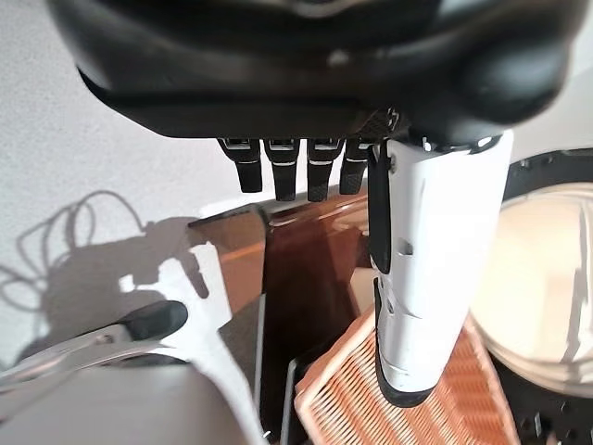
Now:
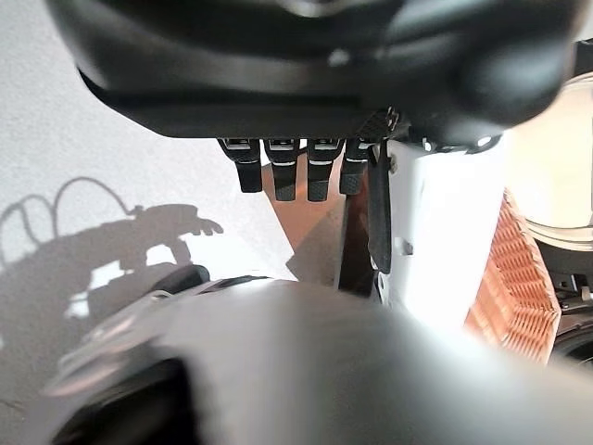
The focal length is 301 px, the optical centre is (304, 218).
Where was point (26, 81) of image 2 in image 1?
[35, 92]
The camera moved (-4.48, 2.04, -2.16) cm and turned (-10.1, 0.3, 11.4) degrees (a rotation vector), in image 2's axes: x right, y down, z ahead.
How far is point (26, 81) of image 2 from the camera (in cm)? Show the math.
Match in image 1: (35, 92)
Lens distortion: small
Without the rotation = (35, 92) rotated by (10.1, -0.3, -11.4) degrees = (-16, 87)
Parallax in x = -16 − 26 = -42 px
Pixels from centre = -16 − 304 = -320 px
Depth = (focal length × move right − pixels from centre × move ahead) / parallax = (301 × (-4.48) − (-320) × (-2.16)) / (-42) = (-1348.48 − 691.2) / (-42) = -2039.68 / (-42) = 48.6 cm
